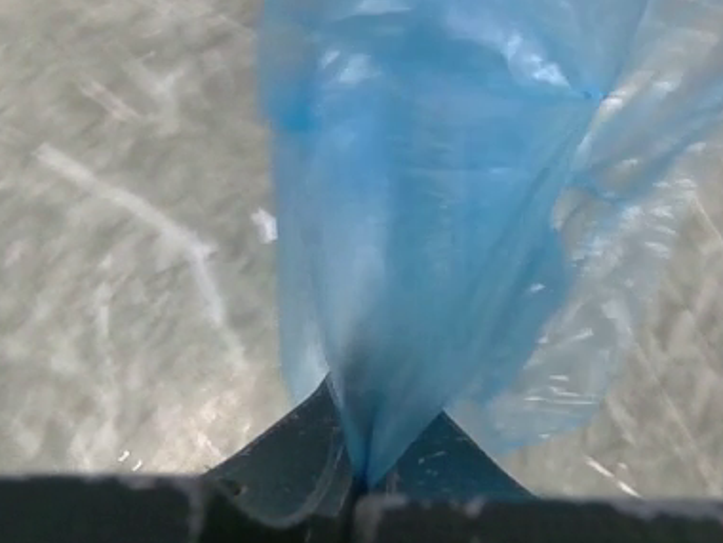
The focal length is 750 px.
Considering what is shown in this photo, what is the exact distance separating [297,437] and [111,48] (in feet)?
1.168

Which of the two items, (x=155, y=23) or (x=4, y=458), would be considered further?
(x=155, y=23)

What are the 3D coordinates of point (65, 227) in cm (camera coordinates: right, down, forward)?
(-14.9, -2.2, 38.6)

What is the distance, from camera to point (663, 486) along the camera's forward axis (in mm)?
389

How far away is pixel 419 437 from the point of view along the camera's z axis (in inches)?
3.64

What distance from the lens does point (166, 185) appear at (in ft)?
1.284

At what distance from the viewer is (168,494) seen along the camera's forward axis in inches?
1.38

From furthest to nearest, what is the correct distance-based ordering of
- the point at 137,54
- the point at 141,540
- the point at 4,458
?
1. the point at 137,54
2. the point at 4,458
3. the point at 141,540

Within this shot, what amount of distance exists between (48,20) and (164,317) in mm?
168

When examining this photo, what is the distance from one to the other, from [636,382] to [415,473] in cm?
34.6

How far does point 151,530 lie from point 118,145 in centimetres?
38.4

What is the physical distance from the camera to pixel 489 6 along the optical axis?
0.403 meters

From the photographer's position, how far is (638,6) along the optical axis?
0.413m

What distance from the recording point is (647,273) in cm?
40.1

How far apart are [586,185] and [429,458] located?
0.345 m

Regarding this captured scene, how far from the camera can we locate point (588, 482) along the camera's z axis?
1.271 feet

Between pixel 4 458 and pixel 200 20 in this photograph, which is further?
pixel 200 20

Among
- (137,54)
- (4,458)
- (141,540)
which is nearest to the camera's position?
(141,540)

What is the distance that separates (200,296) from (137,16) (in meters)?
0.153

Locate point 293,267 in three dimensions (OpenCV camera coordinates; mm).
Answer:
(-35, -2, 391)

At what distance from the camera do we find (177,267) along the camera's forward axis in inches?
15.24

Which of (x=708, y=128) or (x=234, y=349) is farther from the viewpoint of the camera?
(x=708, y=128)

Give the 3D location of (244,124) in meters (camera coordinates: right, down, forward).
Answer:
(-0.061, -0.077, 0.397)
